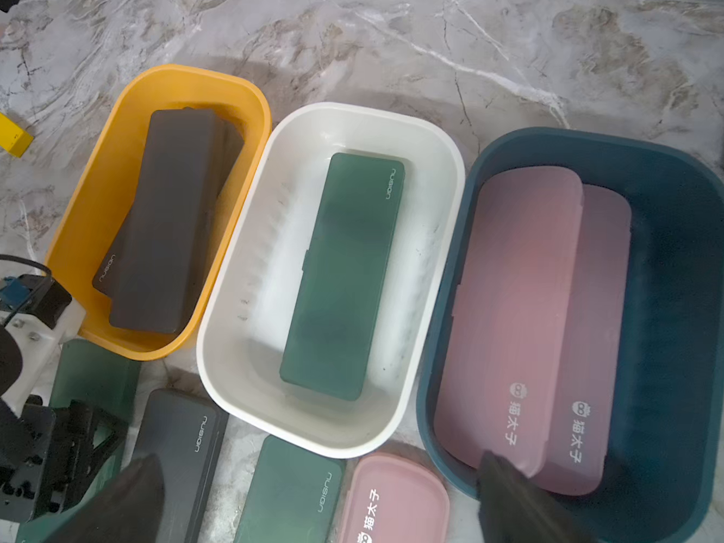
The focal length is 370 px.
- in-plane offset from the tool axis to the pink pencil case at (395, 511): 2.2 inches right and 7.3 inches down
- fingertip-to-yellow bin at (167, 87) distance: 15.1 inches
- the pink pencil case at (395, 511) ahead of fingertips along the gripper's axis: 4.2 inches
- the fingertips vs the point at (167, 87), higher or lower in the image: lower
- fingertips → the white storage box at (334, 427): 7.6 inches
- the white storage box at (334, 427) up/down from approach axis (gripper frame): 5.4 inches down
